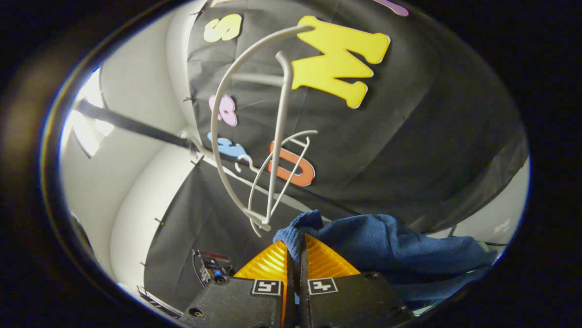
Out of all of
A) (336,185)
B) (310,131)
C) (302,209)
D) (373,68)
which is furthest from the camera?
(302,209)

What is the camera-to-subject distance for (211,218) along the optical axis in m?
1.116

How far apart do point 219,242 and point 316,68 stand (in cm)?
141.8

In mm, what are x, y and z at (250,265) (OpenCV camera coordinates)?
(-28, 77, 83)

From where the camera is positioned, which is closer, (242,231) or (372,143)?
(372,143)

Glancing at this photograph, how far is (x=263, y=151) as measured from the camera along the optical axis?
0.837 metres

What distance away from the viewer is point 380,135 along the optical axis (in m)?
0.496

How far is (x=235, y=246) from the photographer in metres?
1.081

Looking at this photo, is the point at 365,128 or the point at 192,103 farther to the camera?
the point at 192,103

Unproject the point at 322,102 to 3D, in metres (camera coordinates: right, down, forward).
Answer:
(0.108, -0.248, 0.512)

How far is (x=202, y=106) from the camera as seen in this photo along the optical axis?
2.700ft

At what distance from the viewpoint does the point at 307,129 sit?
627 mm

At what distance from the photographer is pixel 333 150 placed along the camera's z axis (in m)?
0.637

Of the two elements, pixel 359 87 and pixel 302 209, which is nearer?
pixel 359 87

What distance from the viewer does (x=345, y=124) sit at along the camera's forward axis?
0.535 meters

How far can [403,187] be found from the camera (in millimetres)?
572

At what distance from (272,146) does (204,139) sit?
623 millimetres

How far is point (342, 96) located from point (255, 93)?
14.45 inches

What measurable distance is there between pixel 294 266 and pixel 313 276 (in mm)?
22

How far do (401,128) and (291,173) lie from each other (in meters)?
0.580

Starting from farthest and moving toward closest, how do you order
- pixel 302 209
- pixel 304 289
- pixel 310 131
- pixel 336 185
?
pixel 302 209
pixel 336 185
pixel 310 131
pixel 304 289

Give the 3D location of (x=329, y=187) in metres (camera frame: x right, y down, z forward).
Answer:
(0.195, 0.135, 0.780)

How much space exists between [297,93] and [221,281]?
0.596 metres
